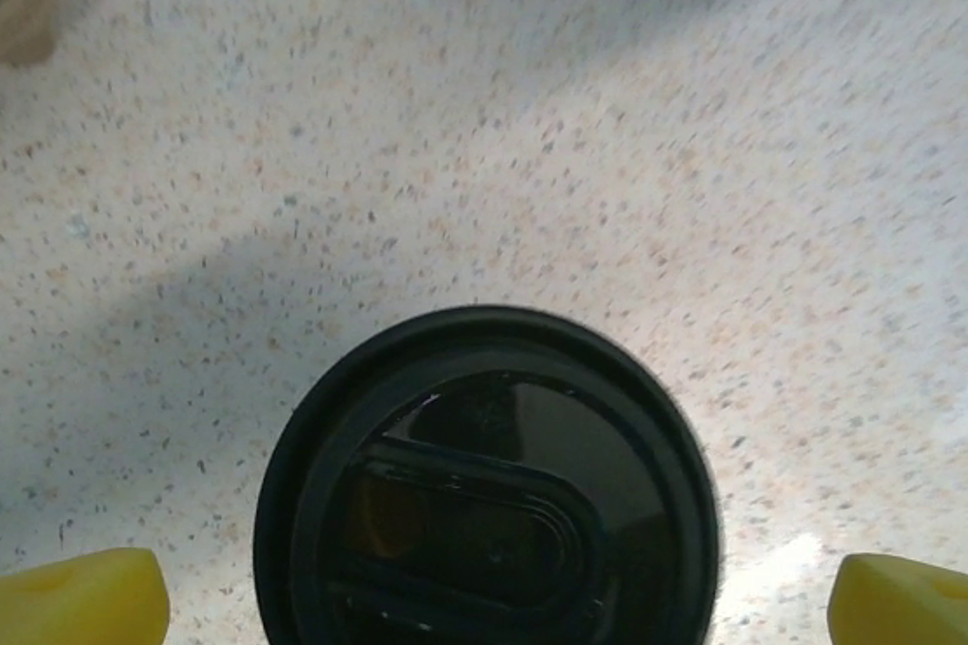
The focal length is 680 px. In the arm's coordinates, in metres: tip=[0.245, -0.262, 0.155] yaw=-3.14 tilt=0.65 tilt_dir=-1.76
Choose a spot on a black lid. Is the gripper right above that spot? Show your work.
Black lid: pixel (489, 529)
Spot straight below the gripper: (474, 557)
Offset right in the image ~ 0.003 m
Offset up in the image ~ 0.005 m
Image right, in the arm's axes = (cos(yaw), sin(yaw)) = (cos(-3.14), sin(-3.14)) = (-1.000, -0.002)
Image up, in the arm's axes = (-sin(yaw), cos(yaw)) = (0.002, -1.000)
Move = offset right * image right + offset up * image up = 0.003 * (-1.000, -0.002) + 0.005 * (0.002, -1.000) = (-0.003, -0.005) m
New position = tip + move = (0.245, -0.262) + (-0.003, -0.005) = (0.242, -0.267) m
Distance to move = sqrt((-0.003)**2 + (-0.005)**2) = 0.006 m
Lined up (within 0.02 m)? 0.006 < 0.02, so yes
